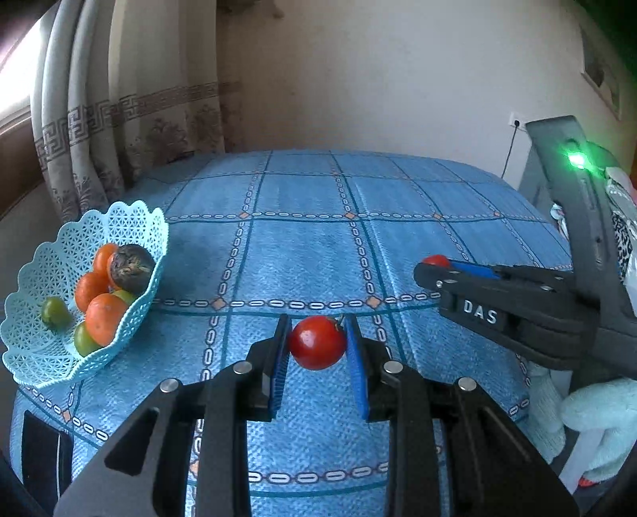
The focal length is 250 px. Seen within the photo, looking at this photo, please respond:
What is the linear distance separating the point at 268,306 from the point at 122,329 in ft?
0.367

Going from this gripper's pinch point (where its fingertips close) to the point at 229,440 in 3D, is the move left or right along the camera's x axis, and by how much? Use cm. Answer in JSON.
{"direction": "left", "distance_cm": 2.2}

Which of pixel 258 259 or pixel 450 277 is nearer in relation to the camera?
pixel 450 277

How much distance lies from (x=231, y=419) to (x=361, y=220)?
26.4 centimetres

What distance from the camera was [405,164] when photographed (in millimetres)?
465

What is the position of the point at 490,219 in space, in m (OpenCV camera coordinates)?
(0.271, -0.065, 0.309)

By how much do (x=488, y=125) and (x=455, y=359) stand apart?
1436 millimetres

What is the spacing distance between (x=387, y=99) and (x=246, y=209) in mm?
1023

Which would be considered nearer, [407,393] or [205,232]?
[407,393]

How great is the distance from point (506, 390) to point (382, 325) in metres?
0.125

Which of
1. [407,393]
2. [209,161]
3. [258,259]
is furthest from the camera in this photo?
[209,161]

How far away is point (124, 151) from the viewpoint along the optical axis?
0.313 metres

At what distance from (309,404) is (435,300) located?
0.142 meters

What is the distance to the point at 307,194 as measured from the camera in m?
0.328

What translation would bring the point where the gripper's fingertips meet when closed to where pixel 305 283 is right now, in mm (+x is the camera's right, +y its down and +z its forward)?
(-9, -16, 81)

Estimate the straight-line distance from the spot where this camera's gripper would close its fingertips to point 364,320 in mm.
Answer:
69

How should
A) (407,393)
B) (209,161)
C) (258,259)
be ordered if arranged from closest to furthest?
(407,393) < (258,259) < (209,161)

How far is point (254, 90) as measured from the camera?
2.872 feet

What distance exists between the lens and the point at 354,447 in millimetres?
114

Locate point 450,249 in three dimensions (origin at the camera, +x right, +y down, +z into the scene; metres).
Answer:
(0.156, -0.014, 0.258)

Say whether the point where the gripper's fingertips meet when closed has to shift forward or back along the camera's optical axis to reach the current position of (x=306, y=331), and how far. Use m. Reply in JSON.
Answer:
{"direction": "back", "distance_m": 0.019}

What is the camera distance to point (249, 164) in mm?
410

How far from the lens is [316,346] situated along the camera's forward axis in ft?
0.355

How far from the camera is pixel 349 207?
1.016 ft

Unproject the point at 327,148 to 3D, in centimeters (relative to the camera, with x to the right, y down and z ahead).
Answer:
(5.2, -53.6, 108.3)

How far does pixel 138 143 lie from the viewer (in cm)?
33.1
